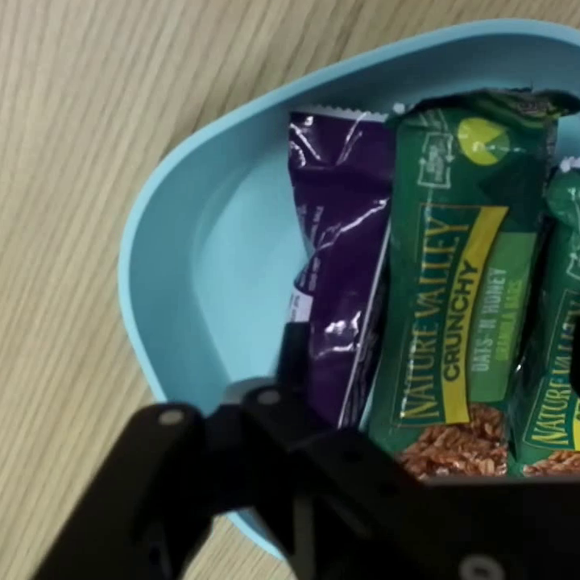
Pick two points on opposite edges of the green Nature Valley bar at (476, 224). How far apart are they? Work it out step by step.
Real span ≈ 9.9 cm
Opposite edges: (460, 423), (488, 89)
Span in pixels = √((488 - 460)² + (423 - 89)²) = 335 px
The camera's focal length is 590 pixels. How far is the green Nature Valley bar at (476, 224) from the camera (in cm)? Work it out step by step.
Depth = focal length × real span / span in pixels = 590 × 9.9 / 335 = 17.4 cm
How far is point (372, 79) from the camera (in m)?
0.17
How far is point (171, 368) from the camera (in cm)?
21.0
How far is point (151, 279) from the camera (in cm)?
20.0
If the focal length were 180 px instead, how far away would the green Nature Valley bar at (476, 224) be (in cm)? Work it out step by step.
Depth = focal length × real span / span in pixels = 180 × 9.9 / 335 = 5.3 cm
